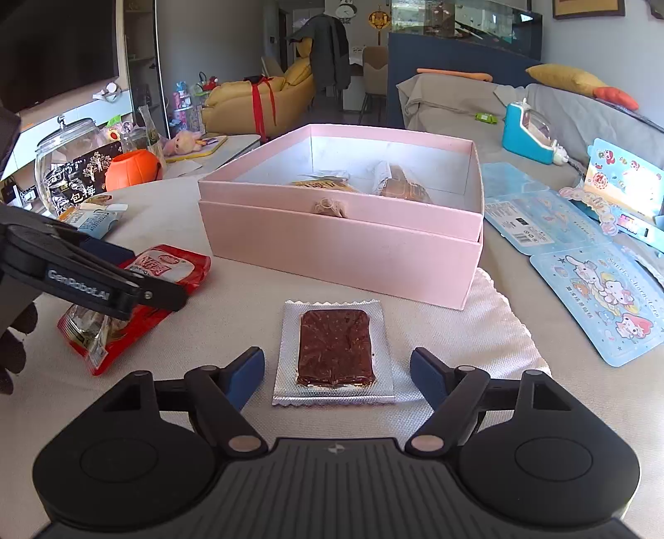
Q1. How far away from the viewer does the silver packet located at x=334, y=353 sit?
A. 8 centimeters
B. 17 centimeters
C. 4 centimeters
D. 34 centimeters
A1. B

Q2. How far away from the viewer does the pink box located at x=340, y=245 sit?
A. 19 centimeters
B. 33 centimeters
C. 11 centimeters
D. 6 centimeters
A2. A

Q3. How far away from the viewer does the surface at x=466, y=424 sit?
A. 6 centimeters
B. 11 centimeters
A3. A

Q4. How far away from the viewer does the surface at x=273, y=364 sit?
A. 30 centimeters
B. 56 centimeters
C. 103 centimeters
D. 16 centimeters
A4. D

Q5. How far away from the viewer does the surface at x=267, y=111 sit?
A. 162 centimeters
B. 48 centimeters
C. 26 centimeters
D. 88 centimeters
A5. A

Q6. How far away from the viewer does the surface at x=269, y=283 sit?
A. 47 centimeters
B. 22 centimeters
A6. B

